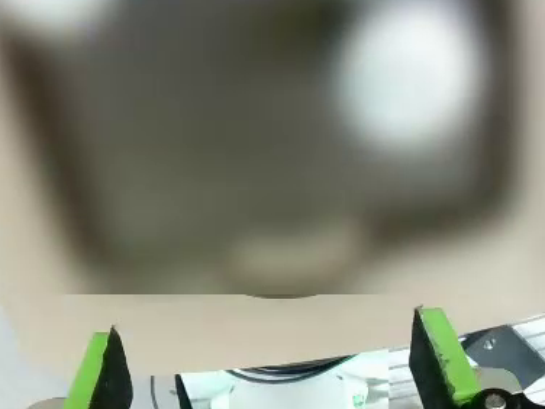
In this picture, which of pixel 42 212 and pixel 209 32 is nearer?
pixel 209 32

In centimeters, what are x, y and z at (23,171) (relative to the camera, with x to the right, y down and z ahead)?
(-16.1, -2.0, 31.5)

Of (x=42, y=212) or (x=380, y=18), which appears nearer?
(x=380, y=18)

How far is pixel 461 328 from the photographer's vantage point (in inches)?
15.25

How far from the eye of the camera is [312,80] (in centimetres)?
28.9

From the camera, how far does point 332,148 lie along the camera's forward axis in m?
0.309

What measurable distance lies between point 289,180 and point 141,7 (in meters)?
0.133

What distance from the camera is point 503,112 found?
0.302 m

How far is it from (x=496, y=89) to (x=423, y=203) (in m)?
0.086

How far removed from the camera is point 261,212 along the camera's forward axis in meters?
0.329

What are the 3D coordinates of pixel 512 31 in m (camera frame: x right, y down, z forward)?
(0.144, -0.100, 0.278)

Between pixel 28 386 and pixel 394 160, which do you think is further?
pixel 28 386

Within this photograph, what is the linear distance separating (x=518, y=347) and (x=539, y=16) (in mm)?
462

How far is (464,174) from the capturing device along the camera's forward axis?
12.61 inches

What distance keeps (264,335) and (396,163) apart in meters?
0.161

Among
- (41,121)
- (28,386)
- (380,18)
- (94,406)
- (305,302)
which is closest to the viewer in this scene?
(94,406)

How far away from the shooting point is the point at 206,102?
0.294m

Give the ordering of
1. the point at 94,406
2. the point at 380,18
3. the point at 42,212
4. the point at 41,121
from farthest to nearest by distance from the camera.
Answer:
1. the point at 42,212
2. the point at 41,121
3. the point at 380,18
4. the point at 94,406

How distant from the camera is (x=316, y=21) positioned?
273 millimetres

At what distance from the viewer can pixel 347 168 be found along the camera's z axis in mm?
316

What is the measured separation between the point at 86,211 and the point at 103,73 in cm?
9.4

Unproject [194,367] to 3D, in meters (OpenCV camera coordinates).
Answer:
(-0.059, 0.130, 0.401)

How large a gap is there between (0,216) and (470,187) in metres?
0.317
